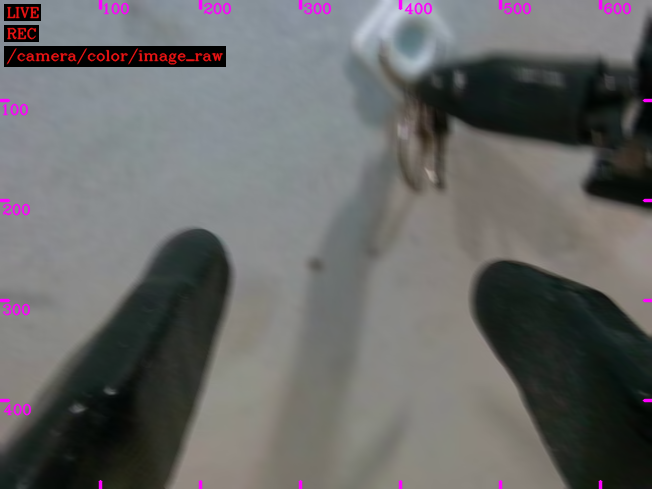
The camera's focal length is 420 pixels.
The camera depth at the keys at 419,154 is 0.213 m.
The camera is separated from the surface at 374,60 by 0.186 m.
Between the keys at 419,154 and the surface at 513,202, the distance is 0.078 m.
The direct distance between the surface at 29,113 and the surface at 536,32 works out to 0.236 m.
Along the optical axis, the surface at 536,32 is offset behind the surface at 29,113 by 0.070 m.
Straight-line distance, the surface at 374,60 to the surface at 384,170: 0.052 m.
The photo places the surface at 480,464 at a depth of 0.328 m.
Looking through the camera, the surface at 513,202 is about 0.250 m away.
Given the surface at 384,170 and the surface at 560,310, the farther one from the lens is the surface at 384,170.
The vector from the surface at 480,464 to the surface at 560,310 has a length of 0.315 m.
